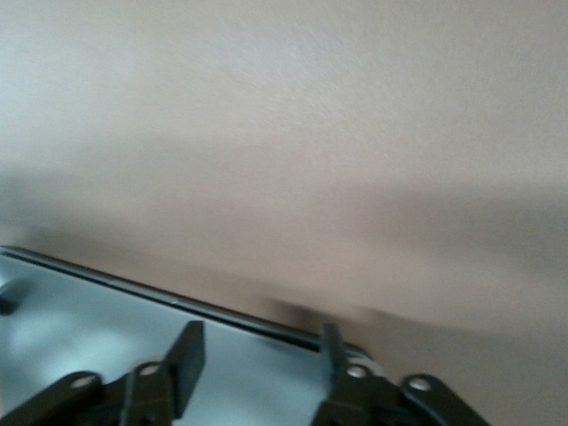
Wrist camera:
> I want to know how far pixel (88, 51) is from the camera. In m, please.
about 0.215m
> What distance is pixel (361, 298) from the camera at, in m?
about 0.184m
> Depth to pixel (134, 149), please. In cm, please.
about 21.6cm
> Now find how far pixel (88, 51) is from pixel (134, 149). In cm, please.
about 6.7cm
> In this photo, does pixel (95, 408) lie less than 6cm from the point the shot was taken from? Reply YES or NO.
NO
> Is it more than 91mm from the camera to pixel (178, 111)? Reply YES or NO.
YES
